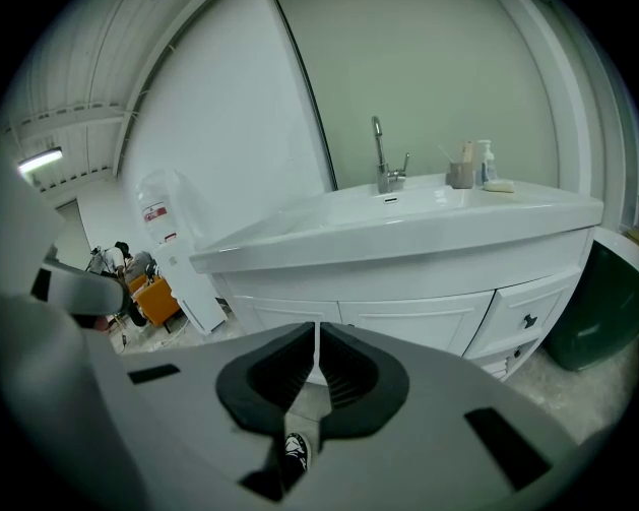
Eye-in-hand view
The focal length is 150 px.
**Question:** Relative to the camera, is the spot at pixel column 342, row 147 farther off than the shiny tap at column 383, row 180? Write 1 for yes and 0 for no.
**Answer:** 1

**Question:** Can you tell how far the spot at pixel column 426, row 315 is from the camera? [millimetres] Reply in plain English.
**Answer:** Along the camera's viewing axis, the spot at pixel column 426, row 315 is 239 millimetres out.

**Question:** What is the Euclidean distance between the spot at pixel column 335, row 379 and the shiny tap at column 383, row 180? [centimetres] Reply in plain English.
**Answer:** The vector from the spot at pixel column 335, row 379 to the shiny tap at column 383, row 180 has a length of 60.2 centimetres.

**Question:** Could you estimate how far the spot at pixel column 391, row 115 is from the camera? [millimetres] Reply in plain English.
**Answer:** Seen from the camera, the spot at pixel column 391, row 115 lies at a depth of 522 millimetres.

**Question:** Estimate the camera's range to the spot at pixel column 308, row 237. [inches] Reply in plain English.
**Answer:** Seen from the camera, the spot at pixel column 308, row 237 lies at a depth of 7.9 inches.

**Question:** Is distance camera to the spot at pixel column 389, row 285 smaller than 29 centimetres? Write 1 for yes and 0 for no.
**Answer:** 1

